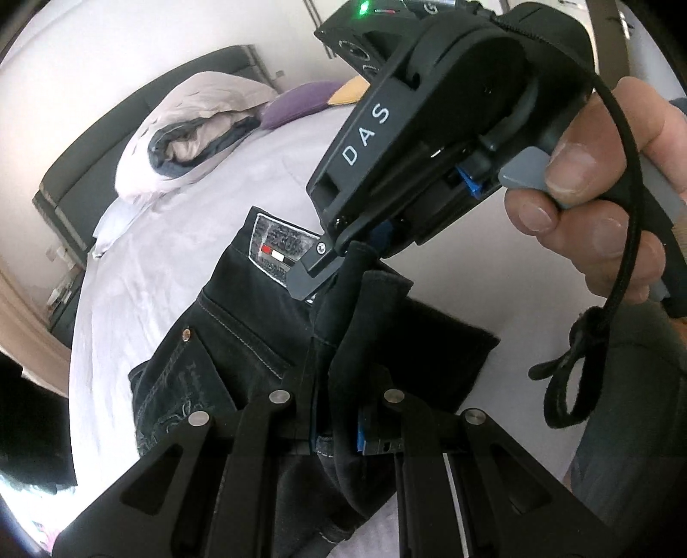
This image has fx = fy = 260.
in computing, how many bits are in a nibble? four bits
Compare the depth of the surface at (342, 394) and the surface at (257, 131). Which is farther? Reply in plain English. The surface at (257, 131) is the more distant one.
Depth of the white bed sheet at (172, 241) from the viewer? Reply in plain English. 56.0 cm.
From the camera, how far is the surface at (439, 467)? Reply in plain English. 4.5 cm, roughly.
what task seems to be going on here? handling or folding clothing on a bed
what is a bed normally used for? it's normally used for sleeping or resting.
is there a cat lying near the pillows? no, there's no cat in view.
What is the distance between the surface at (342, 394) and the white bed sheet at (172, 241), measured point to point? Reply in plain English. roughly 64.4 cm
